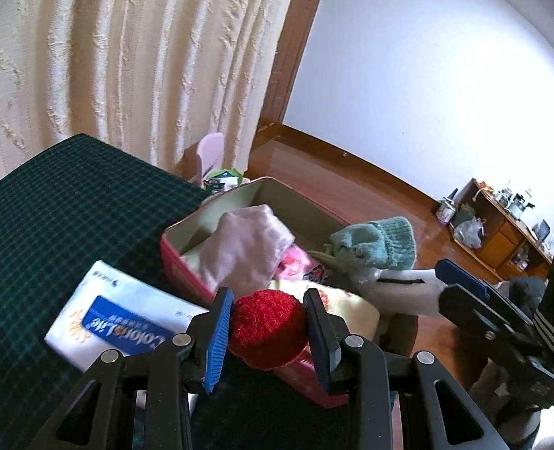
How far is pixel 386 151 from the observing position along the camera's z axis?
2.278m

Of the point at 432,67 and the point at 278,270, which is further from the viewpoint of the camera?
the point at 432,67

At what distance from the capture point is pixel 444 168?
2103 mm

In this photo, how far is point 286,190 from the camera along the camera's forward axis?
32.4 cm

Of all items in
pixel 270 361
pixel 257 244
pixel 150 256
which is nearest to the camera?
pixel 270 361

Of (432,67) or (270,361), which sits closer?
(270,361)

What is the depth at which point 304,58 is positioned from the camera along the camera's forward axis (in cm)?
201.6

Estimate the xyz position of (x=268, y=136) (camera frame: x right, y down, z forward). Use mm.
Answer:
(-81, -885, 2355)

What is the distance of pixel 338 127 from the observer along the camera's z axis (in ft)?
7.625

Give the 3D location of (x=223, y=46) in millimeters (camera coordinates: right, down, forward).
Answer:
(-219, -761, 824)

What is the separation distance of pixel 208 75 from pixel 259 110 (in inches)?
21.68

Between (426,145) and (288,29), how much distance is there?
1.695 metres

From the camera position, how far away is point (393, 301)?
0.721ft

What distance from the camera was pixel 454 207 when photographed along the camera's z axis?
6.953ft

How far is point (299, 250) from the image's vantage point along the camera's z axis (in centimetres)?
25.2

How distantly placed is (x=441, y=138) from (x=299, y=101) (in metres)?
1.521

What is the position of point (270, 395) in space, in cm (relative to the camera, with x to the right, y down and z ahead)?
(-0.4, 15.0, 17.9)

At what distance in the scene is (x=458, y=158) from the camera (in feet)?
6.501

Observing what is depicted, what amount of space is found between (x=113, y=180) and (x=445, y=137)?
2.665 m

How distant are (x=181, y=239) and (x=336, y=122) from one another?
2.423 meters

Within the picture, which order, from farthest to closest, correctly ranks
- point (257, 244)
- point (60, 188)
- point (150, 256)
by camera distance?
1. point (60, 188)
2. point (150, 256)
3. point (257, 244)

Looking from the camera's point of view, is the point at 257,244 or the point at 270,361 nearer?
the point at 270,361

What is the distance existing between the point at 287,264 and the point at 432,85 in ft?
8.208
